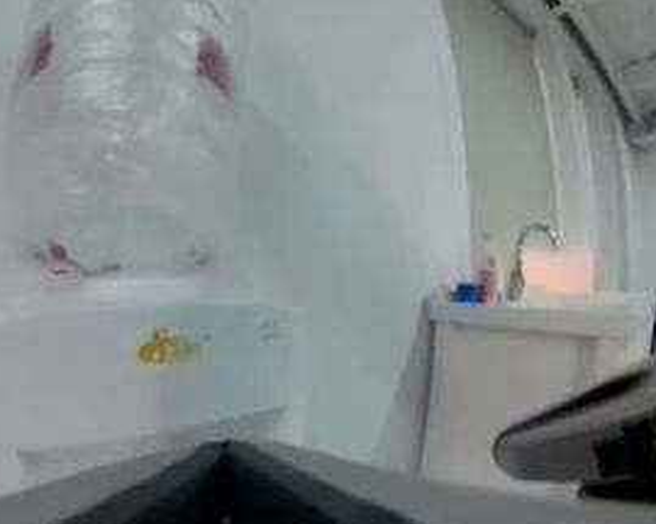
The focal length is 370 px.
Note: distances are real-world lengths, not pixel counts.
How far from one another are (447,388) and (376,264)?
399 millimetres

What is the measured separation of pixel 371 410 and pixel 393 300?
272 millimetres

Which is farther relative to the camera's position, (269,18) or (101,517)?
(269,18)

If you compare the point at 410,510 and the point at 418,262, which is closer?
the point at 410,510

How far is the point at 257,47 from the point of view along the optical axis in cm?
72.0

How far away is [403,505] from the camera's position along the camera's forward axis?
0.244 ft

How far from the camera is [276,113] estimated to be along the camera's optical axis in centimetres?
73.9

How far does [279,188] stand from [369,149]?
1.005 feet

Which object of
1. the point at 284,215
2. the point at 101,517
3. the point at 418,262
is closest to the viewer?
the point at 101,517

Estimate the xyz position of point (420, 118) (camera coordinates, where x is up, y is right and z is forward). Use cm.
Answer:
(41.7, 28.4, 108.9)

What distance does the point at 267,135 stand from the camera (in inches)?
28.26

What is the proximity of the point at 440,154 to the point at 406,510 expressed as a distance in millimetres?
1173

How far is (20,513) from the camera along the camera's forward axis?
0.050 metres

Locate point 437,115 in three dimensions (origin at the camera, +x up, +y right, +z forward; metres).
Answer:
(0.451, 0.357, 1.157)

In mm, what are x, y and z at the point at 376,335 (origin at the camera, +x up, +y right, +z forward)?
(-173, 119, 904)

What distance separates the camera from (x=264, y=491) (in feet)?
0.279

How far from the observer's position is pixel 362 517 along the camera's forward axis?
0.225ft

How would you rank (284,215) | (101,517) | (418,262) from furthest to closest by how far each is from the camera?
(418,262), (284,215), (101,517)

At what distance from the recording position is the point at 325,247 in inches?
31.59

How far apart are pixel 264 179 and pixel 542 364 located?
78.3 centimetres

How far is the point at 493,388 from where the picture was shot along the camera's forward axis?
926 millimetres

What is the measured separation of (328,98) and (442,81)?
1.921 feet

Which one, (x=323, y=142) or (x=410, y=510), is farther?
(x=323, y=142)
